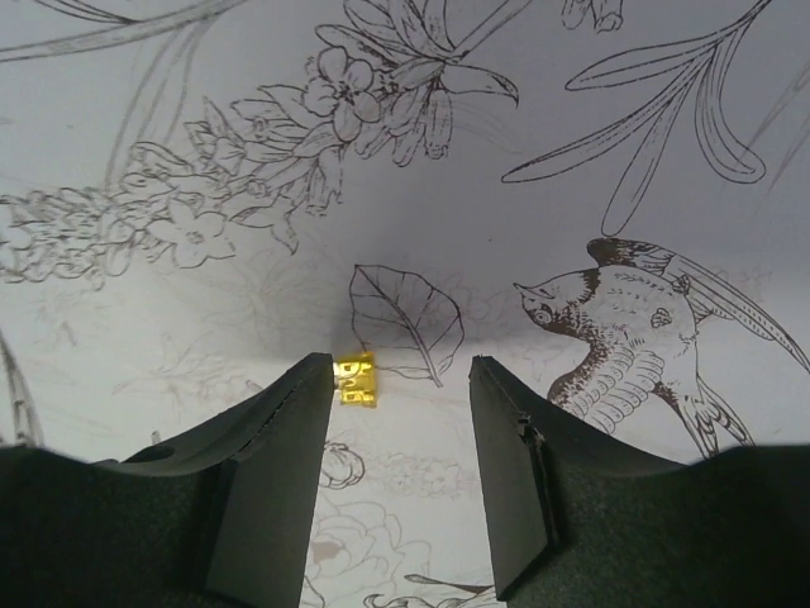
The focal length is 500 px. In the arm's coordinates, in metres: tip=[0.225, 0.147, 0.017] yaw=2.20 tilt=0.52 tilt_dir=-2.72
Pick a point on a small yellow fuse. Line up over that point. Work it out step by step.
Small yellow fuse: pixel (356, 374)
Going straight down, the gripper lands at: (387, 350)
Offset right in the picture ≈ -0.010 m
Offset up in the picture ≈ -0.007 m
Picture right, in the arm's axes = (cos(yaw), sin(yaw)) = (cos(2.20), sin(2.20)) = (-0.589, 0.808)
Picture up, in the arm's axes = (-sin(yaw), cos(yaw)) = (-0.808, -0.589)
Move = offset right · picture right + offset up · picture up = -0.010 · (-0.589, 0.808) + (-0.007) · (-0.808, -0.589) = (0.012, -0.004) m
New position = tip + move = (0.225, 0.147) + (0.012, -0.004) = (0.237, 0.143) m
Length of the move = √(0.012² + (-0.004)²) = 0.013 m
Lined up to begin with (within 0.02 m)? 0.013 < 0.02, so yes
